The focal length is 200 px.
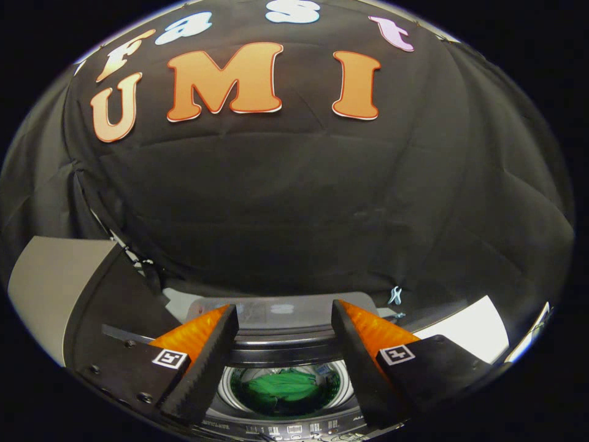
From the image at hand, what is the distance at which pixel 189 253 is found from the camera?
82.3cm

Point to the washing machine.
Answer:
(285, 350)

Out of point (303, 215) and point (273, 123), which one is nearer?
point (273, 123)

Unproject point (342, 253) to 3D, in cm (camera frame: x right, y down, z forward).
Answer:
(22.0, 16.9, 88.2)

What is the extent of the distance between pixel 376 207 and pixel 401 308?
921mm

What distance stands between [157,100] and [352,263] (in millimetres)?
1140

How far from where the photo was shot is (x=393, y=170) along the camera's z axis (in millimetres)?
666

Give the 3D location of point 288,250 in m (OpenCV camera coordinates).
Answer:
(-0.024, 0.146, 0.836)

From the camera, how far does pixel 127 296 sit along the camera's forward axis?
0.185 metres

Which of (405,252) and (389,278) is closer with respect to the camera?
(405,252)

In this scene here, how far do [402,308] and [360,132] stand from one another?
4.125 feet

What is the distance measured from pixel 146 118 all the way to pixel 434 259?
1461mm

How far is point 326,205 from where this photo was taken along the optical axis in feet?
2.369

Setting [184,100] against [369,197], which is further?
[369,197]

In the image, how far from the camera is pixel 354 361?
0.250 ft

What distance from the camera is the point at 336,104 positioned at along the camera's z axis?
1.658 feet

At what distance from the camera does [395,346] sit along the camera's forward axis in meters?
0.073

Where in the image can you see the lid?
(280, 309)

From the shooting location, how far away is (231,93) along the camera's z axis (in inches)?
17.33
